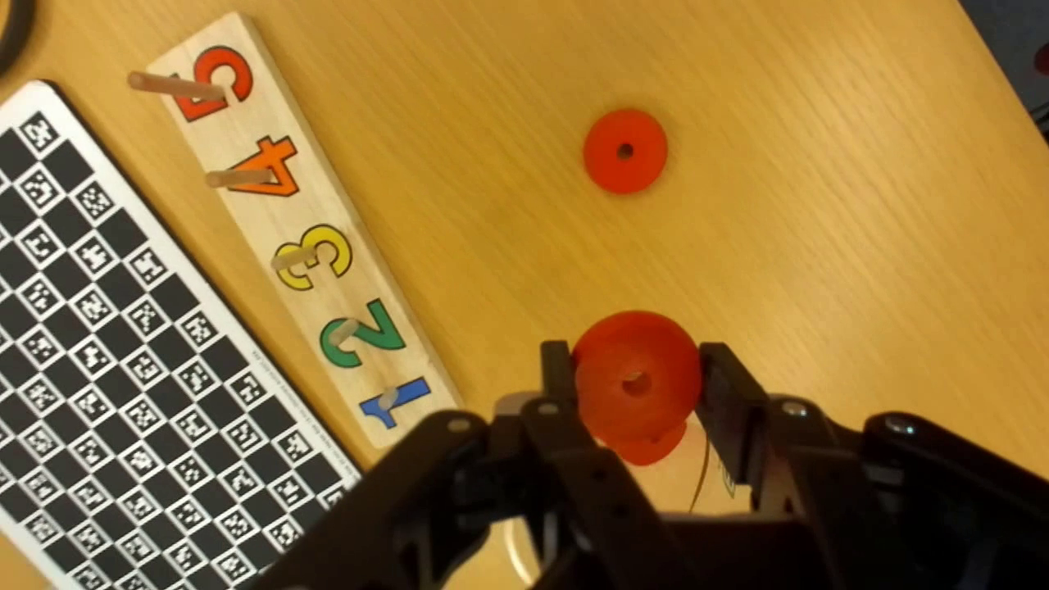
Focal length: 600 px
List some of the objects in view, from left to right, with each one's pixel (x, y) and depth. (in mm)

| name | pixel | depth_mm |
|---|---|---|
| black white calibration board | [148, 440] | 332 |
| wooden number peg board | [255, 142] | 279 |

